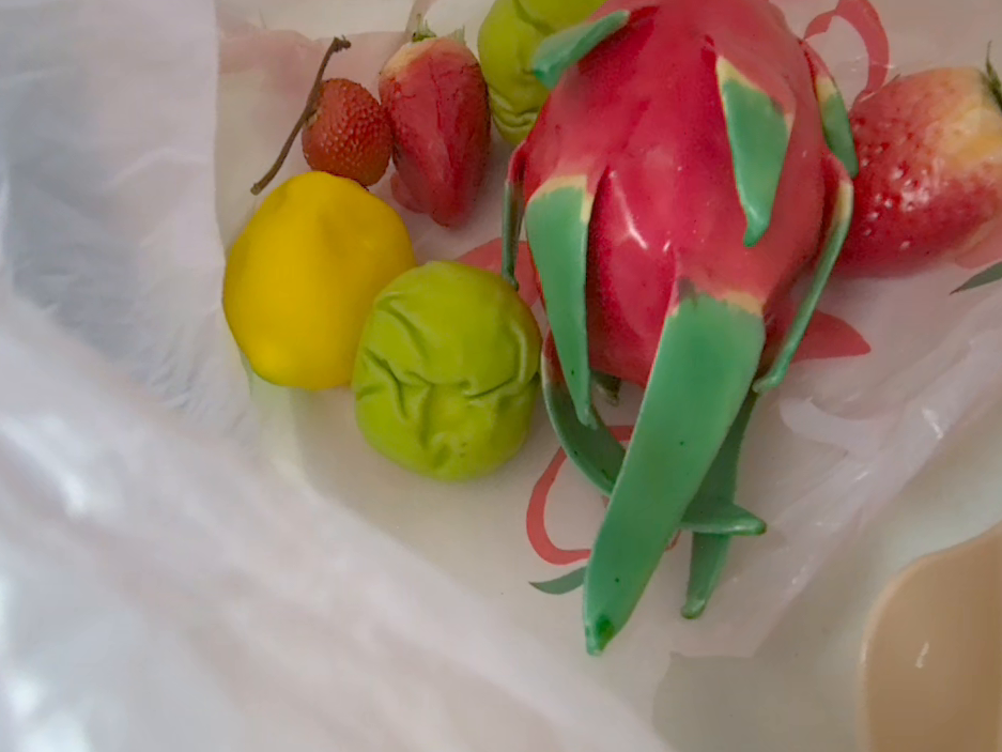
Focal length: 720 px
**Question:** Comparing closeness to the camera, which of these claims is accurate: the yellow fruit @ (320, 247) is nearer or the dragon fruit @ (683, 167) is nearer?
**Answer:** the dragon fruit is nearer

**Question:** Trading the positions of the dragon fruit @ (683, 167) and the yellow fruit @ (320, 247), which of them, the yellow fruit @ (320, 247) or the dragon fruit @ (683, 167), moves to the left?
**Answer:** the dragon fruit

**Question:** Would the strawberry @ (433, 91) take up less of the picture if it were relocated to the dragon fruit @ (683, 167)'s position?
**Answer:** no

**Question:** The arm nudges the yellow fruit @ (320, 247) directly toward the dragon fruit @ (683, 167). In which image direction does the yellow fruit @ (320, 247) move, left or right?
**Answer:** right

